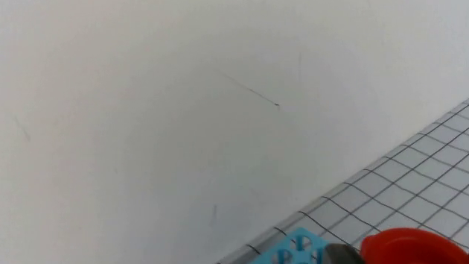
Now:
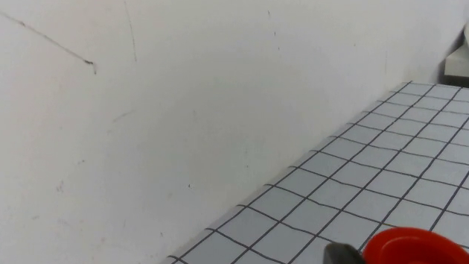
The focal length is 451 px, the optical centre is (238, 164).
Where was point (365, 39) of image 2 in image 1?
[458, 60]
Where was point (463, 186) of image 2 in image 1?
out of view
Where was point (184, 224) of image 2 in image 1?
[309, 193]
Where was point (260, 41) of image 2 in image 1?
[374, 77]
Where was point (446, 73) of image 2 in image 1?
out of view
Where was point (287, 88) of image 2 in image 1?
[389, 104]
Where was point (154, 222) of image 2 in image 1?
[293, 191]
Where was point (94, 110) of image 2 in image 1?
[274, 130]
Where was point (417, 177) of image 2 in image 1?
out of view
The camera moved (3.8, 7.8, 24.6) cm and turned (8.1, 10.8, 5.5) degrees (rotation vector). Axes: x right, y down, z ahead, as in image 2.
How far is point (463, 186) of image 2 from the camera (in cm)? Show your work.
Match in image 1: out of view, so can't triangulate
Estimated depth ≈ 47.4 cm
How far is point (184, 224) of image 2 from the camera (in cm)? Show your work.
Match in image 1: (309, 193)
Lens distortion: small
Corrected for the turn = (309, 193) rotated by (-8.1, -10.8, -5.5) degrees = (229, 254)
Shift in x = 229 - 184 = 45 px
Pixels from centre = 229 - 238 = -9 px
Depth = (focal length · move right - pixels from centre · move ahead) / shift = (451 · 3.8 - (-9) · 24.6) / 45 = (1713.8 - (-221.4)) / 45 = 1935.2 / 45 = 43.0 cm
